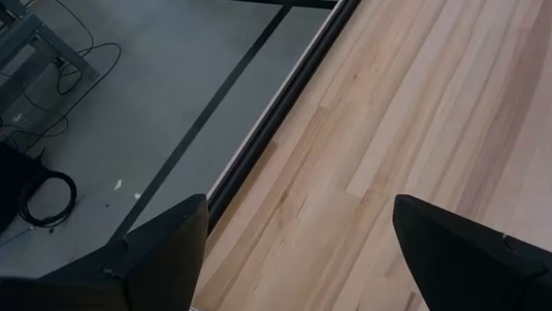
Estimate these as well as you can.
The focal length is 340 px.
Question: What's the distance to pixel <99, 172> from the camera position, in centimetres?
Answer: 189 centimetres.

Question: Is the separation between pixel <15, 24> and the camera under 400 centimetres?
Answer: Yes.

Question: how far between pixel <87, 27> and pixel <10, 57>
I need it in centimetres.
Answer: 110 centimetres.

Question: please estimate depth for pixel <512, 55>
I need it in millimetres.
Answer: 419 millimetres.

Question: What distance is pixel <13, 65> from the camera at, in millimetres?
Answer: 2467 millimetres.

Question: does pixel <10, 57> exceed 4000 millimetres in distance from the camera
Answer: No.

